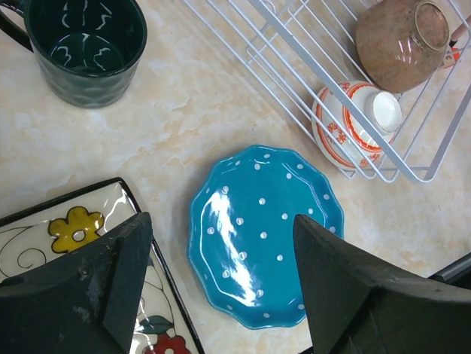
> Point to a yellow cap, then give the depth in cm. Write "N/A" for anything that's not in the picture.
N/A
